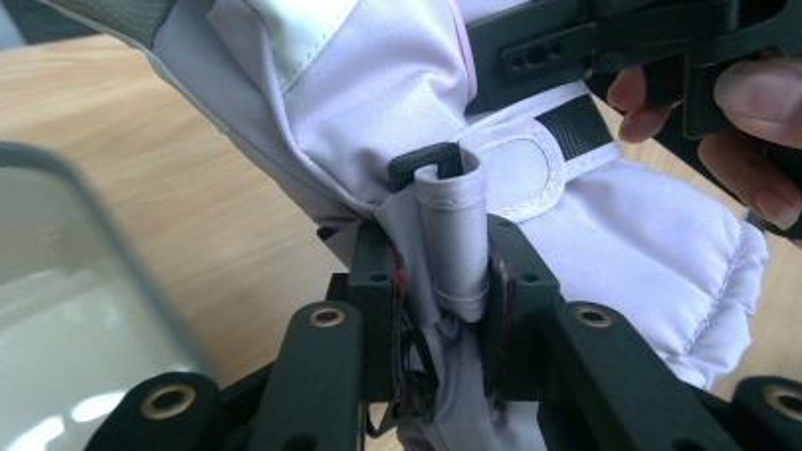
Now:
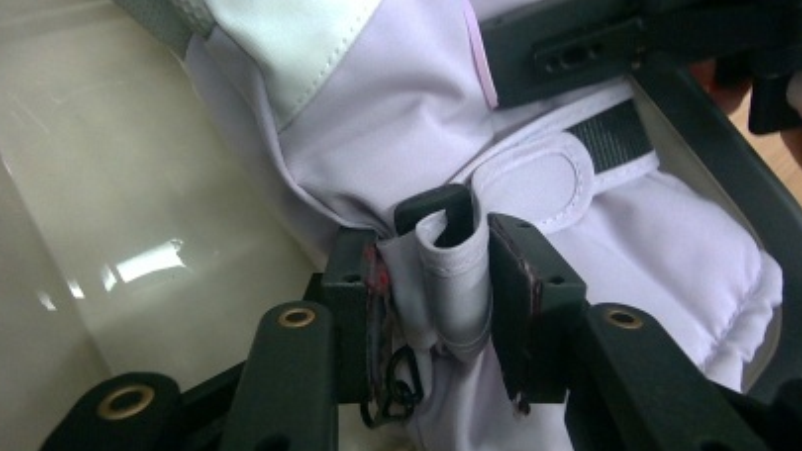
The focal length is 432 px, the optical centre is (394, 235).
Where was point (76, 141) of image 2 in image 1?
out of view
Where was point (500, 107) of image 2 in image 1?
moved
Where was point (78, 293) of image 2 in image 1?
out of view
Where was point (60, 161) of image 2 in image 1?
out of view
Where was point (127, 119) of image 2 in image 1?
out of view
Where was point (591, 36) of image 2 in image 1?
moved
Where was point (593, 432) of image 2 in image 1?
on the gripper
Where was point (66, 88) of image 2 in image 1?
out of view
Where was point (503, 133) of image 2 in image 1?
moved
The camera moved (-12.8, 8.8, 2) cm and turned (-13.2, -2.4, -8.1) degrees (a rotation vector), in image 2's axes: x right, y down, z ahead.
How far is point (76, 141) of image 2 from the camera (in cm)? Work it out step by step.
Match in image 1: out of view, so can't triangulate
Depth ≈ 15.6 cm
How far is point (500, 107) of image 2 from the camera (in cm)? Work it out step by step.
Match in image 1: it moved, so can't triangulate
Depth ≈ 11.2 cm
